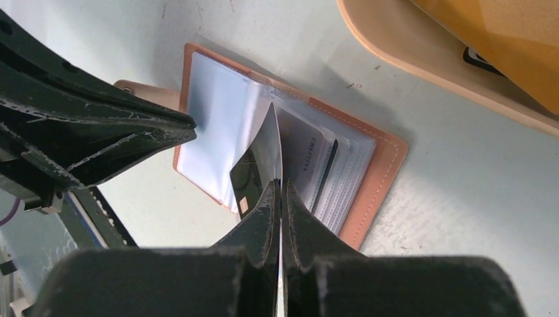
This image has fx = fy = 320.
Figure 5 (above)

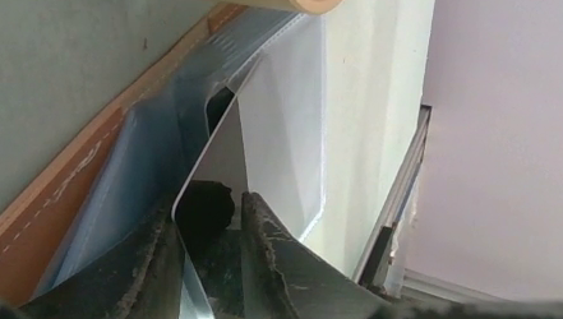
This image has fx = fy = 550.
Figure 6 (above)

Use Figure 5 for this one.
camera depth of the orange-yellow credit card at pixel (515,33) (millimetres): 103
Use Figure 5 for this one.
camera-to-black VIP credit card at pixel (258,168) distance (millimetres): 164
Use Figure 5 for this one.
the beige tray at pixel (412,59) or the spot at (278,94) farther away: spot at (278,94)
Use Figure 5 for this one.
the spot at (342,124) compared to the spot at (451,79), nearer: spot at (451,79)
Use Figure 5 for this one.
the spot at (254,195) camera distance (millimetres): 172
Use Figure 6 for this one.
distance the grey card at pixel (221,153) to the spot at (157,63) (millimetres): 27
